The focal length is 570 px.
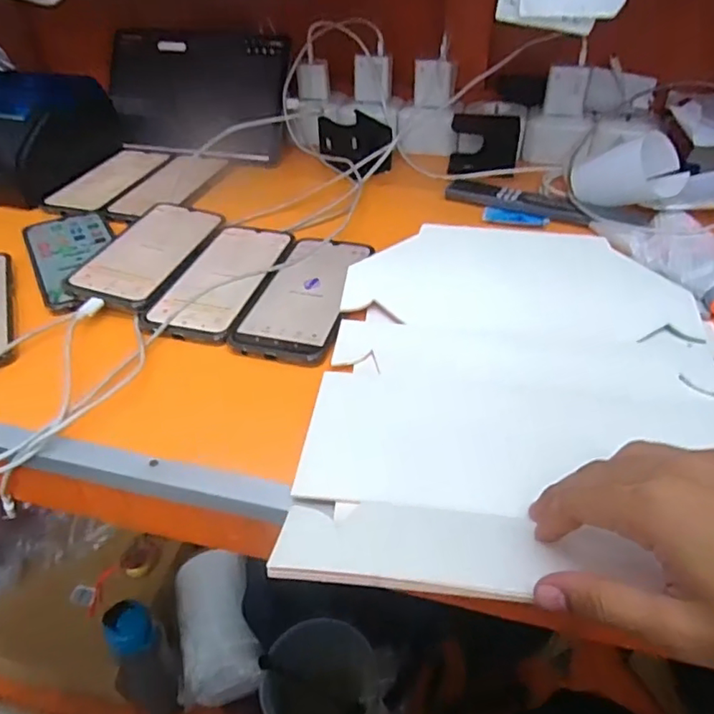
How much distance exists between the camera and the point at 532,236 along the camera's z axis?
0.521 m

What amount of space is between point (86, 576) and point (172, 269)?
69.9 centimetres

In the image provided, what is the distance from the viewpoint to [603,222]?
56.6 cm

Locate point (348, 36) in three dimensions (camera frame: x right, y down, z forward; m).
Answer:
(-0.011, -0.402, 0.712)

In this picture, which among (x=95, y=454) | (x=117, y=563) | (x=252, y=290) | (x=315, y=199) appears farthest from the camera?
(x=117, y=563)

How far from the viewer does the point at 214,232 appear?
56.0 centimetres

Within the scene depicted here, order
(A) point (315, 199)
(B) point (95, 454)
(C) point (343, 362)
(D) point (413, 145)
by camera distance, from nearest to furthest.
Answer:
(B) point (95, 454) < (C) point (343, 362) < (A) point (315, 199) < (D) point (413, 145)

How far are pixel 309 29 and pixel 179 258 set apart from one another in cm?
39.4

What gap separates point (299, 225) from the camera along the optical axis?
0.579 metres

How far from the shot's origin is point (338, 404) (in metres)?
0.394

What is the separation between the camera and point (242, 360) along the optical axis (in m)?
0.430

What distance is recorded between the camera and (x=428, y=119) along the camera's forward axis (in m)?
0.721

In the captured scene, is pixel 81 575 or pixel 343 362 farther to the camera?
pixel 81 575

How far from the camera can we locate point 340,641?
0.861m

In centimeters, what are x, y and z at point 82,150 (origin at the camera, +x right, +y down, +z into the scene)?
(-34.1, -25.7, 70.5)

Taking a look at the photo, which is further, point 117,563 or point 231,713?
point 117,563

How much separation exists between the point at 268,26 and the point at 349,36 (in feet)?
0.348

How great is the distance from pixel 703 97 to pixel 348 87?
456 mm

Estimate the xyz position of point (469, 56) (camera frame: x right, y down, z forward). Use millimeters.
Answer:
(145, -386, 730)

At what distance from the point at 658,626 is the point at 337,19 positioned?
752mm

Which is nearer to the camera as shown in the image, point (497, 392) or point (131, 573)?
point (497, 392)

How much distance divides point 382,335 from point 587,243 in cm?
21.6

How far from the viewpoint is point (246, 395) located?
40.7 cm
